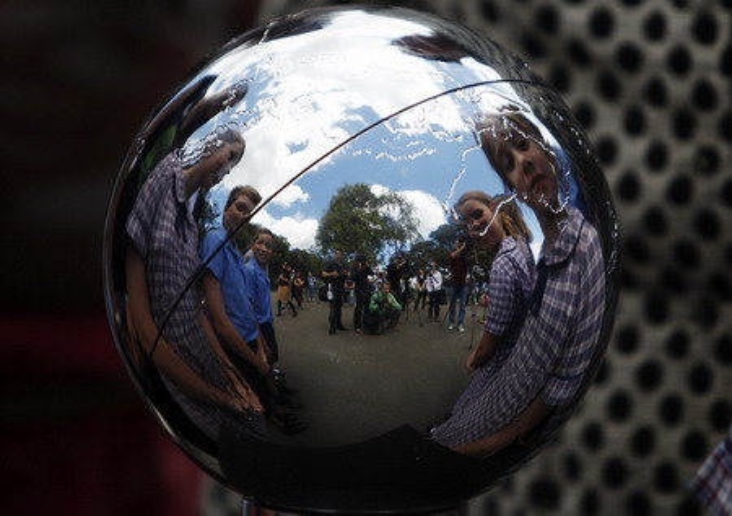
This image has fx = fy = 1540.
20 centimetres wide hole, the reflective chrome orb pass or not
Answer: No
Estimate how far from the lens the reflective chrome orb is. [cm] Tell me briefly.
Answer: It's about 87.1 centimetres away.
